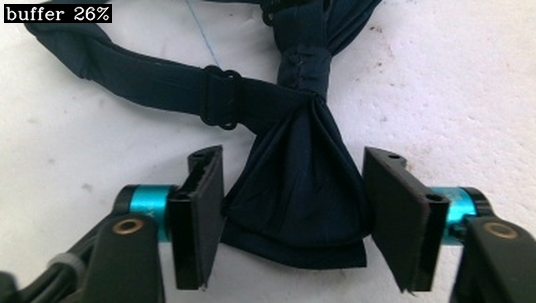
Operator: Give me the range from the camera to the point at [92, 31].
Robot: The point at [92, 31] appears at a camera distance of 4.0 inches.
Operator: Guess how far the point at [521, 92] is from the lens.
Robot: The point at [521, 92] lies at roughly 4.7 inches from the camera.
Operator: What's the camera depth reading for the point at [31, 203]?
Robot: From where the picture was taken, the point at [31, 203] is about 4.3 inches away.
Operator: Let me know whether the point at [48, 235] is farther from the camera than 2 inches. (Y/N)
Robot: Y
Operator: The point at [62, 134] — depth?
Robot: From the lens, the point at [62, 134] is about 4.4 inches away.
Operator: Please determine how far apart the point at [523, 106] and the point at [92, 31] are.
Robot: Measured in 3D, the distance from the point at [523, 106] to the point at [92, 31] is 6.2 inches.
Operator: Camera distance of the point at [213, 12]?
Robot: The distance from the camera to the point at [213, 12] is 4.8 inches.
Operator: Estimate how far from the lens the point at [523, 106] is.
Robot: Along the camera's viewing axis, the point at [523, 106] is 4.7 inches out.
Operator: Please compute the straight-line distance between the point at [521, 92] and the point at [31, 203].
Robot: As the crow flies, the point at [521, 92] to the point at [31, 203] is 7.3 inches.
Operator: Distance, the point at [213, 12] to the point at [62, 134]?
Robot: The vector from the point at [213, 12] to the point at [62, 134] has a length of 2.9 inches.
